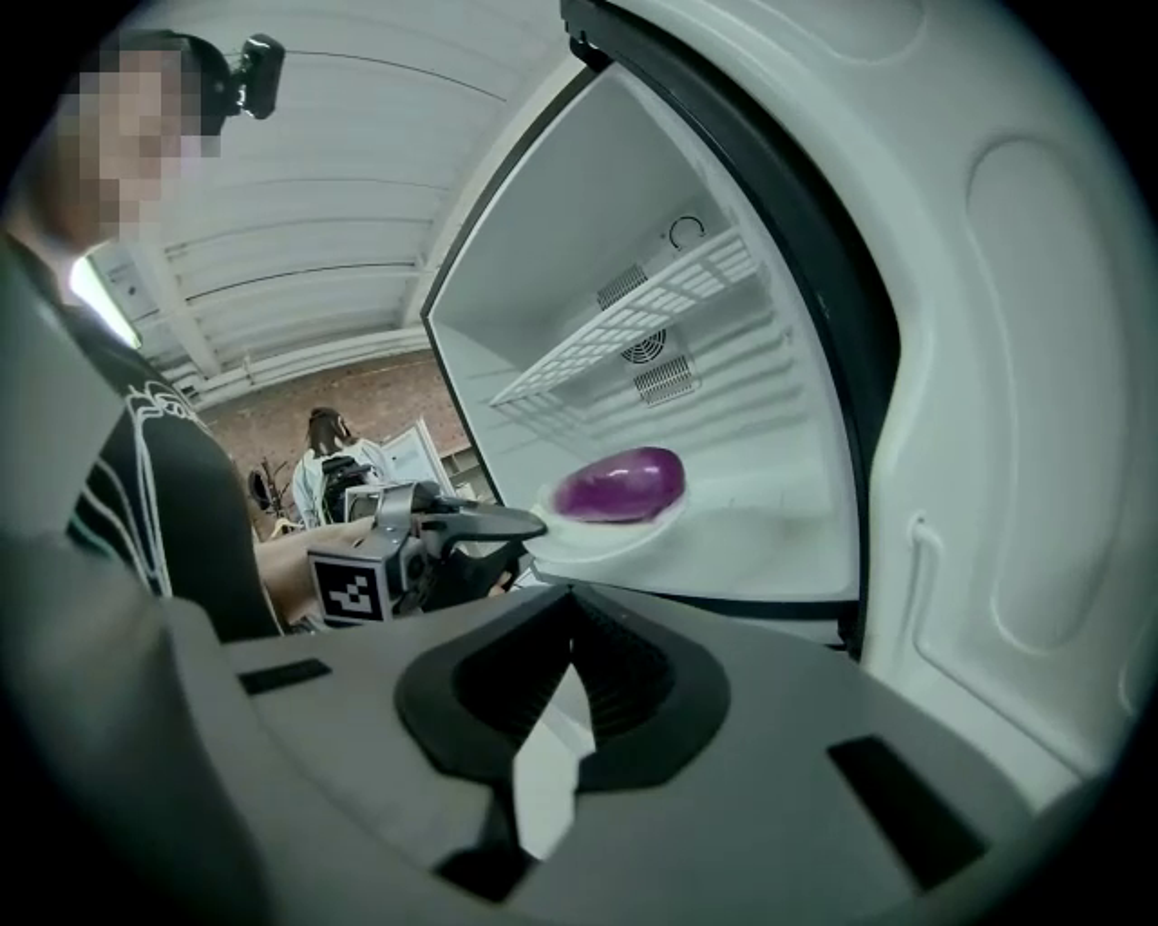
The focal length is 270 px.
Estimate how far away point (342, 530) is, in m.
0.173
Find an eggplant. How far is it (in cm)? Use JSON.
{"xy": [625, 487], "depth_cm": 17.6}
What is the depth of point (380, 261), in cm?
167.4
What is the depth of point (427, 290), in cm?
209.1
